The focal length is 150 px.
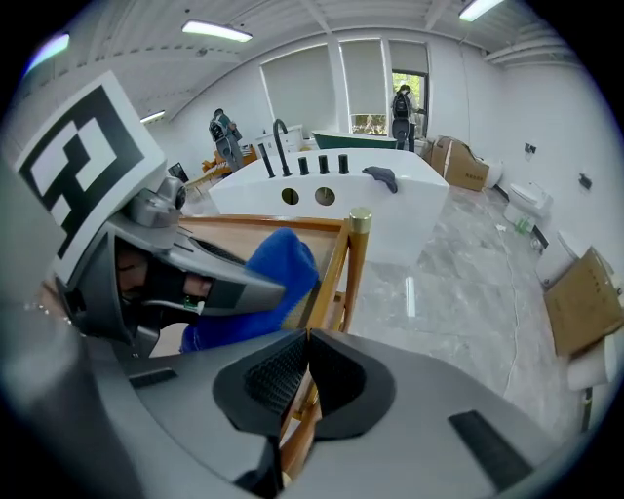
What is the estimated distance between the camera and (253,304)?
10.0 centimetres

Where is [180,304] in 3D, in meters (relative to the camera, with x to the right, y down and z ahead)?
(-0.073, 0.027, 0.067)

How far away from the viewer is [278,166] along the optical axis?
931 mm

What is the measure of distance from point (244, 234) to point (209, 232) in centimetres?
9.0

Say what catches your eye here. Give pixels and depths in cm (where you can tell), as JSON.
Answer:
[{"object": "person", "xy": [402, 102]}, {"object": "corner post", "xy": [359, 222], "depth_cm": 15.3}]

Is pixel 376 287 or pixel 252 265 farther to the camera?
pixel 376 287

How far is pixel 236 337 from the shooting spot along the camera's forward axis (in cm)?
10.1

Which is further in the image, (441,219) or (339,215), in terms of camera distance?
(441,219)

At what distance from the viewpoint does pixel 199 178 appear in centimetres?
249.0

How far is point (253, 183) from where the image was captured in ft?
2.616

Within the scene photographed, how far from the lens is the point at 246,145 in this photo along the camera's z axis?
10.452 feet

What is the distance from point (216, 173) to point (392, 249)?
440.9 cm

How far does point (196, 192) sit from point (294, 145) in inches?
106.39

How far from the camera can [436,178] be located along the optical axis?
1.688ft

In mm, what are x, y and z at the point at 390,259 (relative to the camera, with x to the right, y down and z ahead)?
(531, 15, 892)

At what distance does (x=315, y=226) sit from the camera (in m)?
0.202

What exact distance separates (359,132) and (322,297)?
13.056 feet

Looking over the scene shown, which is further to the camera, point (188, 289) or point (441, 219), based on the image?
point (441, 219)
